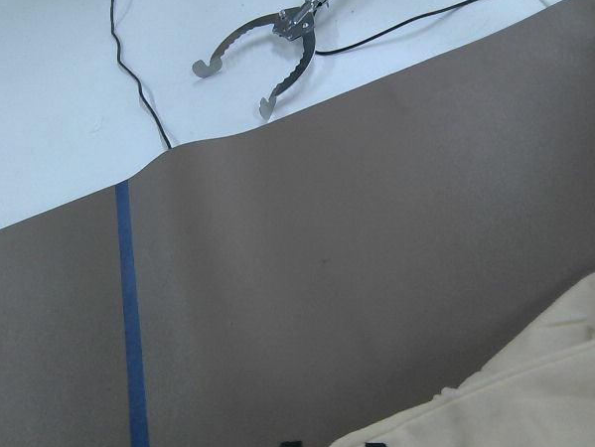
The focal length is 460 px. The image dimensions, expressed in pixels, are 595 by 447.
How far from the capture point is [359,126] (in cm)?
30.5

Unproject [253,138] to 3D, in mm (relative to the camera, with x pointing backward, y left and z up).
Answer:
(-321, 30, 59)

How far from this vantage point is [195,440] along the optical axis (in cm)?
23.2

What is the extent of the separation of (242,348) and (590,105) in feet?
0.80

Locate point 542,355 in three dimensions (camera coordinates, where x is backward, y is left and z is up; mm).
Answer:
(-197, -105, -57)

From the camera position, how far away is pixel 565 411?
184 mm

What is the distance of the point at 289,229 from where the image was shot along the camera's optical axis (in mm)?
279

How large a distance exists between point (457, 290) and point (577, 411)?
7.4cm

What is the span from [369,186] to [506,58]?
12.9 cm

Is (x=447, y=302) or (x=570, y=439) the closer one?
(x=570, y=439)

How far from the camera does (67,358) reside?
273 mm

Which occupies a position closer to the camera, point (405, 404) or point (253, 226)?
point (405, 404)

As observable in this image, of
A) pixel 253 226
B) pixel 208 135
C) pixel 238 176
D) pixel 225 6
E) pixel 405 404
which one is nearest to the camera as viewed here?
pixel 405 404

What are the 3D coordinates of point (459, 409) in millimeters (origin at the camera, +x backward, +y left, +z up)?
(-193, -68, -78)

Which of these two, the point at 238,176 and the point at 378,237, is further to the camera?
the point at 238,176

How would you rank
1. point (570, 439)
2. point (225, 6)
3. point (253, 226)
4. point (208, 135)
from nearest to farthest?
point (570, 439), point (253, 226), point (208, 135), point (225, 6)

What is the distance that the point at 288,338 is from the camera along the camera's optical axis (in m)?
0.25

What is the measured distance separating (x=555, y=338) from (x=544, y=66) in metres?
0.18

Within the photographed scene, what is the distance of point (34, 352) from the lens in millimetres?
281

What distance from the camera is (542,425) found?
183 mm

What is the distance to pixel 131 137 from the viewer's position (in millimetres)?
512

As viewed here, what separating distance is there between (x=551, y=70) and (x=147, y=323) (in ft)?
0.96

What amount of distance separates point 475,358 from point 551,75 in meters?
0.18
